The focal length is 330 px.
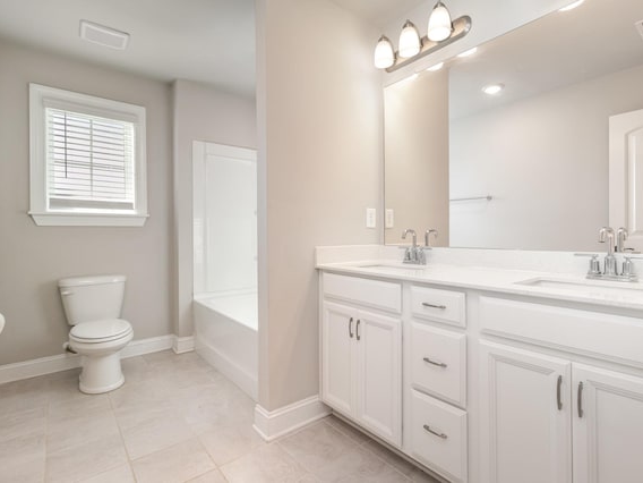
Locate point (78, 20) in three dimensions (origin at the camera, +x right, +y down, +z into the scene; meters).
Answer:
(-1.56, -1.41, 2.16)

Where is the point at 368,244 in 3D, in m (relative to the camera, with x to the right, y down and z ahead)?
(0.31, 0.02, 2.18)

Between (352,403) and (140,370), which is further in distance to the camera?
(140,370)

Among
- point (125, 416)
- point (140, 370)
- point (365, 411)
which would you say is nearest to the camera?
point (365, 411)

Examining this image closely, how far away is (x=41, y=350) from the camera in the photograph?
2.54 m

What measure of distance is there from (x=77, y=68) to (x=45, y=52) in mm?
199

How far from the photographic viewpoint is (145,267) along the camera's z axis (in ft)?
9.80

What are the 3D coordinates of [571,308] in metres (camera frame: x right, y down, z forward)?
(0.74, 0.20, 0.98)

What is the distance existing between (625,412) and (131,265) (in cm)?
319

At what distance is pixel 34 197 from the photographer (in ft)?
8.11

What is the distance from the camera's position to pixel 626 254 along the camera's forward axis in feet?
4.27

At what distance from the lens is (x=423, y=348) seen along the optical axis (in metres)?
1.37

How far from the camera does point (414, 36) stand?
1.83m

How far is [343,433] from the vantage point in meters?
1.77

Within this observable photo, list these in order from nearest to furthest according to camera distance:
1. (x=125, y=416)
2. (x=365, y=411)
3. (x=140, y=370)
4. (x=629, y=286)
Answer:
(x=629, y=286) → (x=365, y=411) → (x=125, y=416) → (x=140, y=370)

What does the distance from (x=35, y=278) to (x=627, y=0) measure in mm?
3745

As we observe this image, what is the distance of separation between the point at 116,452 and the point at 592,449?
1935 millimetres

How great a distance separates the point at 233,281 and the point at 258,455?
1.92 metres

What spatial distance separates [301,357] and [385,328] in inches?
23.3

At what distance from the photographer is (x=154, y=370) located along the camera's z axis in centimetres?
262

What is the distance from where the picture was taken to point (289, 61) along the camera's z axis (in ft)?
5.89

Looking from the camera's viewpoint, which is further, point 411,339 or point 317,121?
point 317,121

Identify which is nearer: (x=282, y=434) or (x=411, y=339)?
(x=411, y=339)
